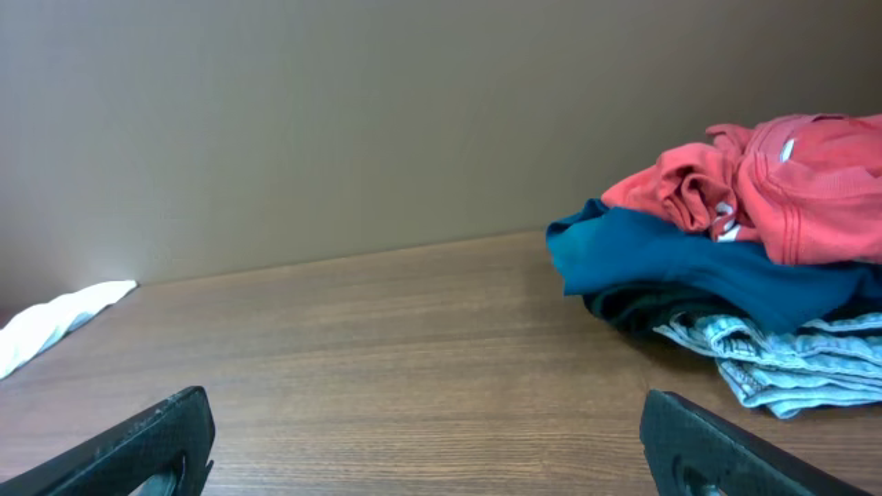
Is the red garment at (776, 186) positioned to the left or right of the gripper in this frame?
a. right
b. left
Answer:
a
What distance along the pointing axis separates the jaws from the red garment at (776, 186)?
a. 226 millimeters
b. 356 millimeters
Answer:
a
